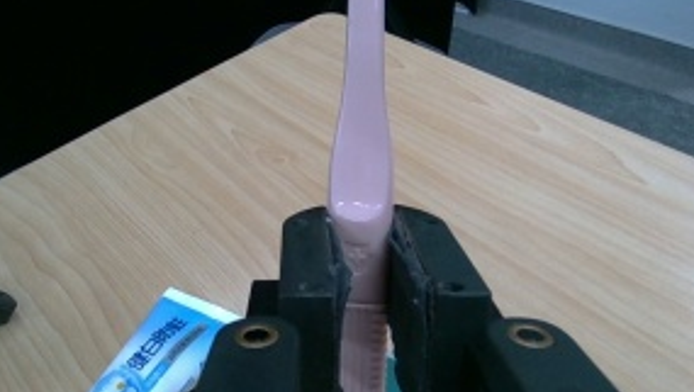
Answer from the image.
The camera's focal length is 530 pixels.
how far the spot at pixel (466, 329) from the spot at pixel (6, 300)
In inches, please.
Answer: Just about 13.3 in.
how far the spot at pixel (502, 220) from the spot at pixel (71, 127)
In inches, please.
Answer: Just about 26.7 in.
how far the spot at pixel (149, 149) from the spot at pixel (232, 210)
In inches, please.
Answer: Just about 4.5 in.
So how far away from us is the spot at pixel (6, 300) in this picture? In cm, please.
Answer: 31.6 cm or so.
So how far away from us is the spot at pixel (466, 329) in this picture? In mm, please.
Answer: That's 76 mm.
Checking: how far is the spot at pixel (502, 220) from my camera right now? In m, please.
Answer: It's 0.360 m away.
